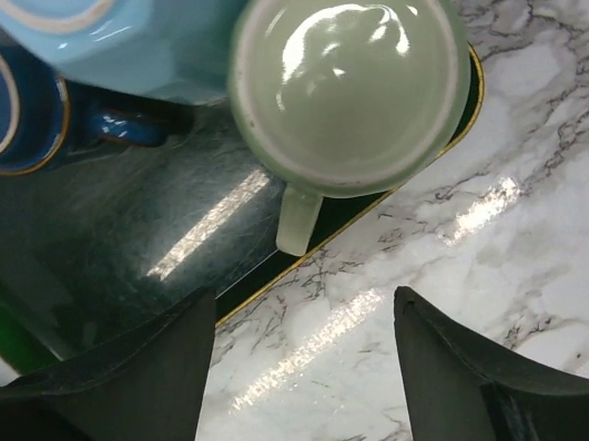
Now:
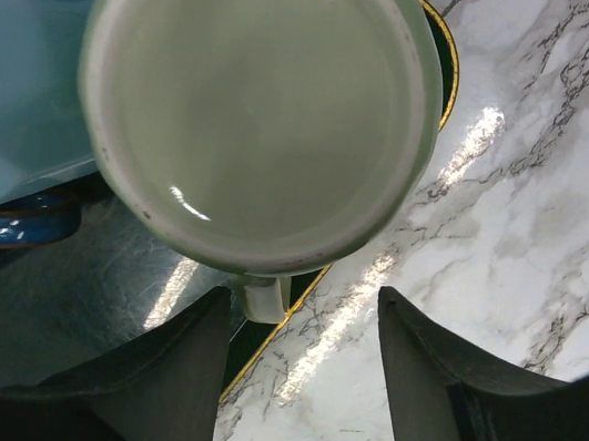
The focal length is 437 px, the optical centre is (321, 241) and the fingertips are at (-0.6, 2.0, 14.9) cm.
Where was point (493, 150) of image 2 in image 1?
[494, 173]
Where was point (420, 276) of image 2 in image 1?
[413, 262]
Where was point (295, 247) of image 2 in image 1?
[341, 173]
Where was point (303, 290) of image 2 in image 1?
[318, 243]
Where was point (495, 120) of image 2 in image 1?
[501, 150]
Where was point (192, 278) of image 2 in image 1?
[232, 214]
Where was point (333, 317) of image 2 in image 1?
[333, 278]
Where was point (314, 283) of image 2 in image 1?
[327, 240]
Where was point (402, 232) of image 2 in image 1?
[407, 221]
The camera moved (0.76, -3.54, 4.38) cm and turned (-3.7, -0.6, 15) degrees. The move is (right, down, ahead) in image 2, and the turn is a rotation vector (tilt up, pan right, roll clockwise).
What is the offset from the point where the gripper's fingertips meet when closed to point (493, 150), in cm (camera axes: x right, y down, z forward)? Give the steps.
Same point in image 1: (494, 173)
Lens distortion: small
Corrected for the turn = (494, 173) rotated by (3.7, 0.6, -15) degrees = (474, 100)
Parallax in y = 100 − 150 = -50 px
Pixels from centre = 100 − 241 = -141 px
Depth = (focal length × move down − pixels from centre × move ahead) ÷ parallax = (437 × (-3.54) − (-141) × 4.38) ÷ (-50) = (-1546.98 − (-617.58)) ÷ (-50) = -929.4 ÷ (-50) = 18.6 cm
Right of the camera = (x − centre x) × depth ÷ focal length = (493 − 321) × 18.6 ÷ 437 = 7.3 cm
Down from the camera = (y − centre y) × depth ÷ focal length = (150 − 241) × 18.6 ÷ 437 = -3.9 cm
From the fingertips = (right, down, depth) − fingertips = (7.3, -3.9, 18.6) − (-0.6, 2.0, 14.9) = (7.9, -5.9, 3.7) cm
Would closing now pinch that exact spot? no
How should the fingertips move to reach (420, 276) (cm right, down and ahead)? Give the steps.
Same point in image 1: (413, 262)
Lens distortion: small
Corrected for the turn = (413, 262) rotated by (3.7, 0.6, -15) degrees = (416, 209)
Parallax in y = 209 − 276 = -67 px
Pixels from centre = 209 − 241 = -32 px
Depth = (focal length × move down − pixels from centre × move ahead) ÷ parallax = (437 × (-3.54) − (-32) × 4.38) ÷ (-67) = (-1546.98 − (-140.16)) ÷ (-67) = -1406.82 ÷ (-67) = 21.0 cm
Right of the camera = (x − centre x) × depth ÷ focal length = (420 − 321) × 21.0 ÷ 437 = 4.8 cm
Down from the camera = (y − centre y) × depth ÷ focal length = (276 − 241) × 21.0 ÷ 437 = 1.7 cm
From the fingertips = (right, down, depth) − fingertips = (4.8, 1.7, 21.0) − (-0.6, 2.0, 14.9) = (5.4, -0.3, 6.1) cm
Would closing now pinch that exact spot? no
